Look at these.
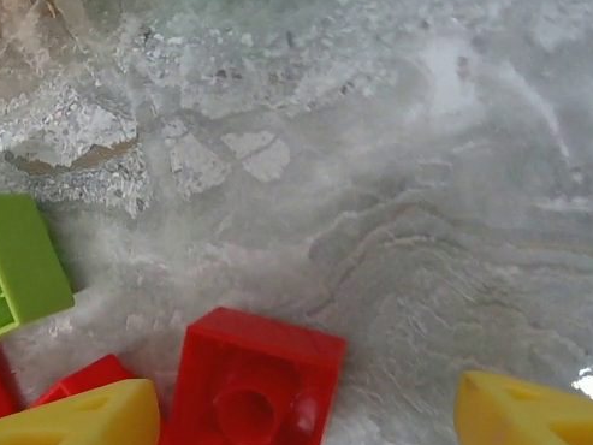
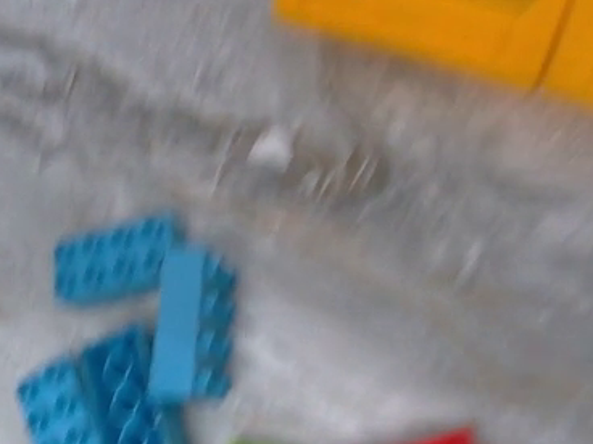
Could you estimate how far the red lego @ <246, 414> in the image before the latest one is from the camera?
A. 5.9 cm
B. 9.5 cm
B
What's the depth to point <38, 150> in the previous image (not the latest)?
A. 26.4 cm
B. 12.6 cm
B
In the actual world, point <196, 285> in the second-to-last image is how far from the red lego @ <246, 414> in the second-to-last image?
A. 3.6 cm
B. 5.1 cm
A
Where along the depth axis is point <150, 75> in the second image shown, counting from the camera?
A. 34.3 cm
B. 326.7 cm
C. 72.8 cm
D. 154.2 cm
A
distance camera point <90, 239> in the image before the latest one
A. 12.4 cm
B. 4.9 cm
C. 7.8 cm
A
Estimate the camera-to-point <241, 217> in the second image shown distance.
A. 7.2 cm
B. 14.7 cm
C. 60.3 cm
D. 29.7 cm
D
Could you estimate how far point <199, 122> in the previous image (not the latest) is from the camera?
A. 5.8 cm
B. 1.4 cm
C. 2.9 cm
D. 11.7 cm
D
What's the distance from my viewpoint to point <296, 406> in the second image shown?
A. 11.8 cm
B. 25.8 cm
B
